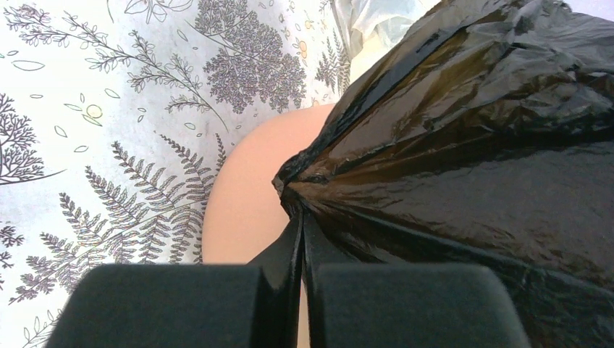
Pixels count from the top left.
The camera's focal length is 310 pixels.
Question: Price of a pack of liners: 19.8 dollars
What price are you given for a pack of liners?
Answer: 19.8 dollars

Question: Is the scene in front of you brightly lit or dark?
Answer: The scene is brightly lit.

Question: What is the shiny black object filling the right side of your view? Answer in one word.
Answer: Bag

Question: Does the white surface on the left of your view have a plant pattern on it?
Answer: Yes, it is printed with leaves and branches.

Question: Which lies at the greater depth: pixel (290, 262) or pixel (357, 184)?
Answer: Pixel (357, 184)

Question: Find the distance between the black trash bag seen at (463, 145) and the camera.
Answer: 111 millimetres

